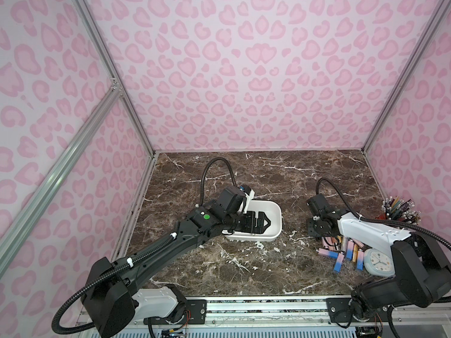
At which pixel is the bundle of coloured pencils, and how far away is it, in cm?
(395, 203), 85.5 cm
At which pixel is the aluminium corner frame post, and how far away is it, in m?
(118, 81), 0.932 m
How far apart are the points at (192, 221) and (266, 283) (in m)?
0.444
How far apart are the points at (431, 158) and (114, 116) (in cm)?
128.4
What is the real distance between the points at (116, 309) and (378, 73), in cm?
116.3
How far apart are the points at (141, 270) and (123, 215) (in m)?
0.686
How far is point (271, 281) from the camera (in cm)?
81.5
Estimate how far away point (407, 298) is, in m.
0.464
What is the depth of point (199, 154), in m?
1.243
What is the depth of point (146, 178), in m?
1.173
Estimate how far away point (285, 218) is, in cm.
98.1
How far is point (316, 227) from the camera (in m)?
0.788
